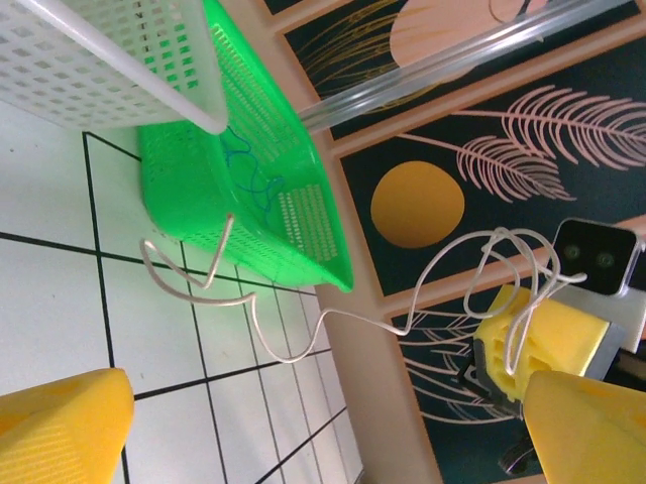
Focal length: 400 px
The depth at the white basket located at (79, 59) is 19.5 cm.
Aiming the tool tip at the white basket without moving forward requires 12.2 cm to the left and 6.7 cm up.
